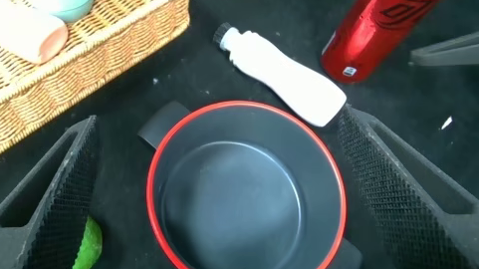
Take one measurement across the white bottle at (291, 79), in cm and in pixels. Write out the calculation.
Physical span: about 14.8 cm
Opposite edges: (222, 25), (335, 114)
Apparent span = sqrt((335 - 222)^2 + (114 - 25)^2) = 144 px
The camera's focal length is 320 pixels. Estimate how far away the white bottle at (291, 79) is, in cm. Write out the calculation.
Depth = focal length * physical span / apparent span = 320 * 14.8 / 144 = 32.9 cm
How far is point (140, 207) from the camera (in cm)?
28.9
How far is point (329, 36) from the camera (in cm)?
38.9
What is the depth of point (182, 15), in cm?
35.4
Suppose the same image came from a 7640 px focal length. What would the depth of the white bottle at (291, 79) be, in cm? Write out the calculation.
Depth = focal length * physical span / apparent span = 7640 * 14.8 / 144 = 785.2 cm
